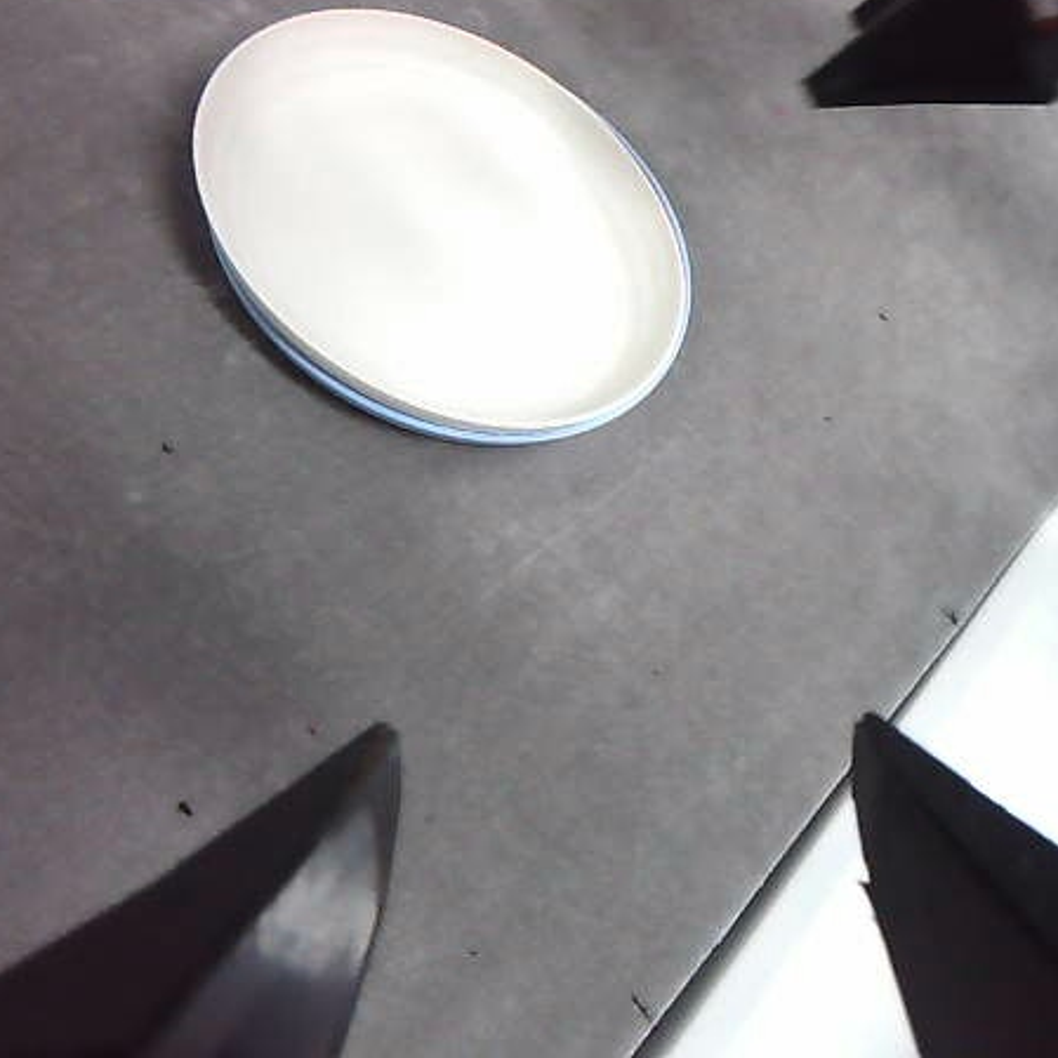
Input: What distance separates the white plate at <437, 222> from the camera?
a) 18.0 inches
b) 28.9 inches
Output: a
Input: need width of the white plate at <437, 222>
a) 15.0 inches
b) 27.5 inches
c) 4.5 inches
d) 8.2 inches
Output: d
